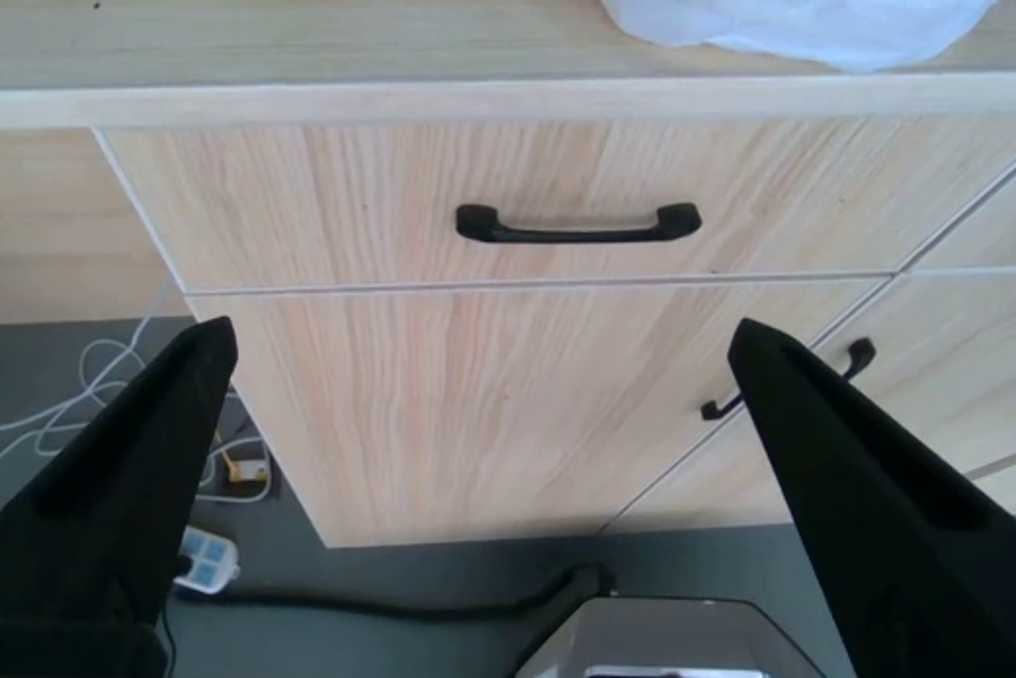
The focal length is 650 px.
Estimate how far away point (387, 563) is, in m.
1.03
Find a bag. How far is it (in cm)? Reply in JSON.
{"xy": [860, 36], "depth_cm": 25.9}
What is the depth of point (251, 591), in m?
1.00
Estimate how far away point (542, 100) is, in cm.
27.2
